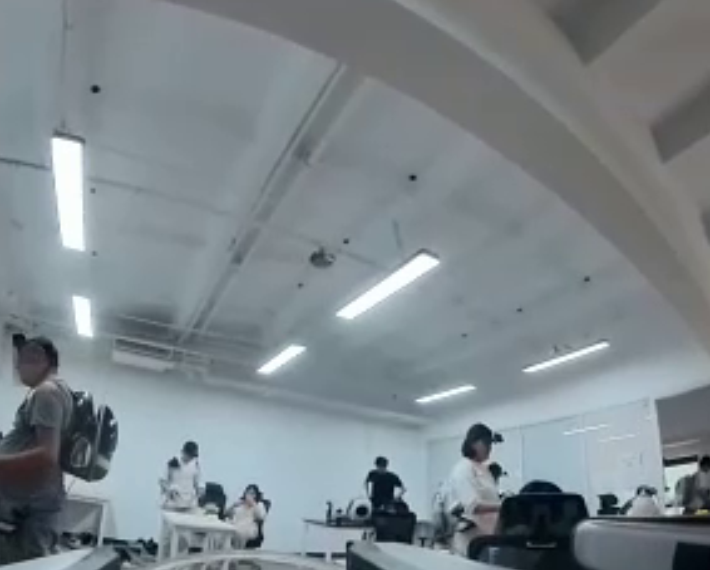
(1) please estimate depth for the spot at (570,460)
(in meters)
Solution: 5.256 m
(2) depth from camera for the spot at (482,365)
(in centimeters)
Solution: 704.7 cm
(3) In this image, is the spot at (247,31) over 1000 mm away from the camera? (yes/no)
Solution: Yes
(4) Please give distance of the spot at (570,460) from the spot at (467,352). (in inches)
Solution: 94.4 in
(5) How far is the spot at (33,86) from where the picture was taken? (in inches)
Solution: 72.2 in
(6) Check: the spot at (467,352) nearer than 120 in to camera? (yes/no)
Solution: No
